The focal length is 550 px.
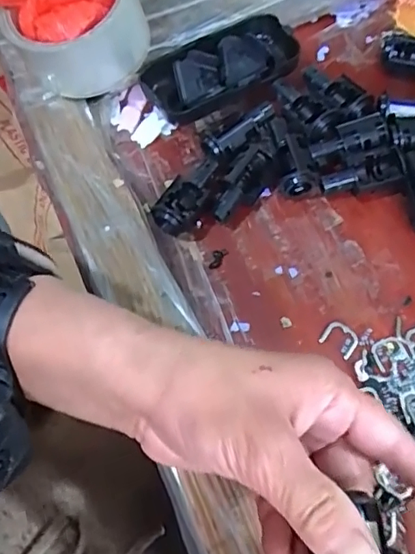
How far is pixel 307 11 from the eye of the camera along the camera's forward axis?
401 mm

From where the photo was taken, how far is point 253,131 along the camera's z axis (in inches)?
13.84

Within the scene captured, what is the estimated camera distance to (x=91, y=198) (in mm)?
337

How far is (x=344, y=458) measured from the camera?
226 mm

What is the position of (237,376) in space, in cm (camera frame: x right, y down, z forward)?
(1.1, 3.5, 20.1)

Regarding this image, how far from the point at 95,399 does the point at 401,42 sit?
1.059 ft

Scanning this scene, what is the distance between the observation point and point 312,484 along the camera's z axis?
0.187m

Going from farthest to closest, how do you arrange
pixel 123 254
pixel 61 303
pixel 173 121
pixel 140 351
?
pixel 173 121 > pixel 123 254 > pixel 61 303 > pixel 140 351

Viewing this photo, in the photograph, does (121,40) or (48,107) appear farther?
(48,107)

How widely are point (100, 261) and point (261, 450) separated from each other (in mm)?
169

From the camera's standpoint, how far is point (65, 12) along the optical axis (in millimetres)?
331

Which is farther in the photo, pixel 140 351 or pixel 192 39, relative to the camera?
pixel 192 39

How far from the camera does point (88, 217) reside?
33.2cm

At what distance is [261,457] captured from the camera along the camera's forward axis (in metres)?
0.190

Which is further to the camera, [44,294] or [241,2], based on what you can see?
[241,2]

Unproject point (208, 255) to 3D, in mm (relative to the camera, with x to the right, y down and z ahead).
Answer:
(1, -13, 338)

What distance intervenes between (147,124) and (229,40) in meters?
0.085

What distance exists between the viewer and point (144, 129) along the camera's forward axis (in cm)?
37.2

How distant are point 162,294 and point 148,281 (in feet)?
0.039

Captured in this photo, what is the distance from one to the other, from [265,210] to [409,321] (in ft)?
0.360

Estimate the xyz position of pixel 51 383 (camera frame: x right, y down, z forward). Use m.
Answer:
(-0.064, 0.043, 0.231)

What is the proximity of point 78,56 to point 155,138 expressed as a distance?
7.4cm

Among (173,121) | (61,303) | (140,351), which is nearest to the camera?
(140,351)
